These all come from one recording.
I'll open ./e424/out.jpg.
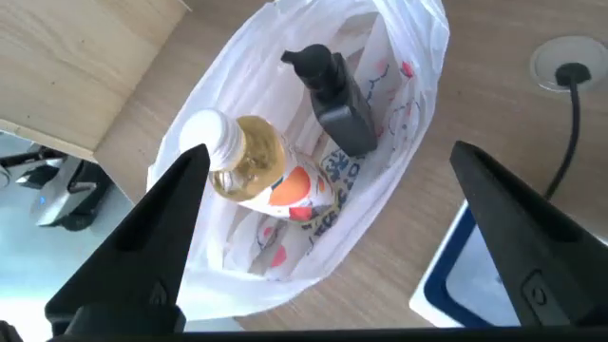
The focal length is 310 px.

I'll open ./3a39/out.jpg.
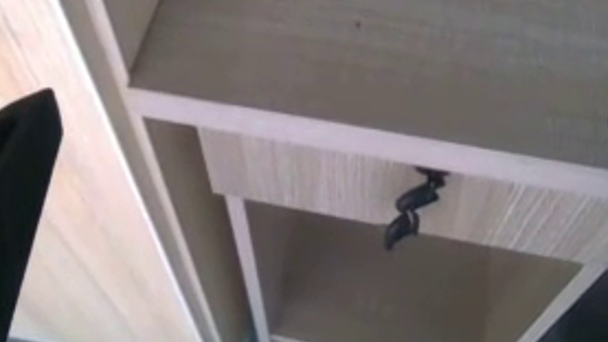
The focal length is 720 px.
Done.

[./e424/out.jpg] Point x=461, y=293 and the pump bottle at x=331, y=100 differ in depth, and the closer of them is point x=461, y=293.
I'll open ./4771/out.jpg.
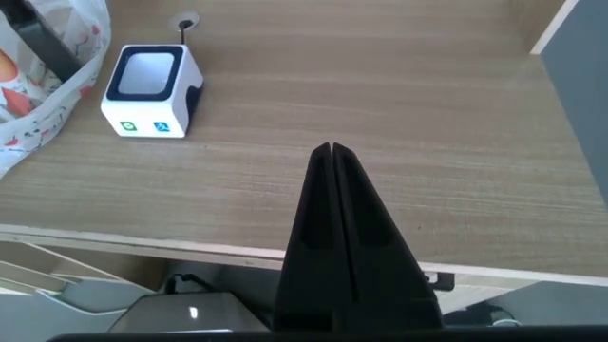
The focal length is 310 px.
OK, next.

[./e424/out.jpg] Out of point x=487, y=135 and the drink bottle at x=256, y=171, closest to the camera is the drink bottle at x=256, y=171.
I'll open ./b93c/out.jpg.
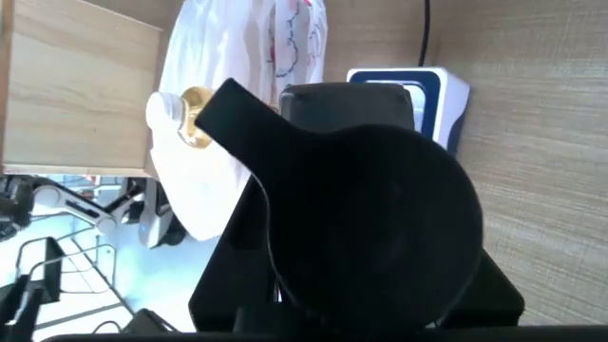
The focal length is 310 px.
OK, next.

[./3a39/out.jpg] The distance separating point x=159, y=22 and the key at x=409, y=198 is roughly 17.3 cm.
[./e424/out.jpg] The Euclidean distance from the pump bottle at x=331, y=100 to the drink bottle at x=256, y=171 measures 9.4 cm.
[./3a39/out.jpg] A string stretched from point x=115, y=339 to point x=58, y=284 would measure 17.0 cm.
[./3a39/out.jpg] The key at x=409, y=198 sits 41.5 cm from the camera.
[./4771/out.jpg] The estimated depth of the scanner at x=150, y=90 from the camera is 39.0 cm.
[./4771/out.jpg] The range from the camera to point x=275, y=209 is 36.4 cm.
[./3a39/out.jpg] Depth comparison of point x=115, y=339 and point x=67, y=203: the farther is point x=115, y=339.
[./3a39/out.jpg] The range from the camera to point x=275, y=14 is 40.3 cm.
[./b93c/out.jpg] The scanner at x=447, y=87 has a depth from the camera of 24.1 cm.
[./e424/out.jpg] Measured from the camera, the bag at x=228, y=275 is 30.4 cm away.
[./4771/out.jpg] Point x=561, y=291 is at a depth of 101.6 cm.
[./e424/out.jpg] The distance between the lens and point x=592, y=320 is 6.1 cm.
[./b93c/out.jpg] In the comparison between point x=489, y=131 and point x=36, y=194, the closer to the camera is point x=489, y=131.
